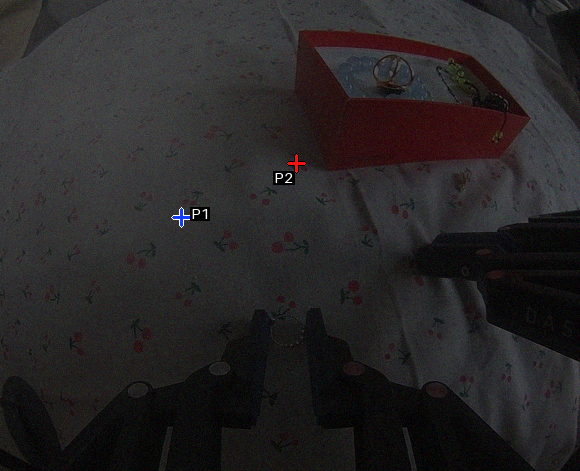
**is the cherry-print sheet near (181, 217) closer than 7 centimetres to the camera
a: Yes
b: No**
b

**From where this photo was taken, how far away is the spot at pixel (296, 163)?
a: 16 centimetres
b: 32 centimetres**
a

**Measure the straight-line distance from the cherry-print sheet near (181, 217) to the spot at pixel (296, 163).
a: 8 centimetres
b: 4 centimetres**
a

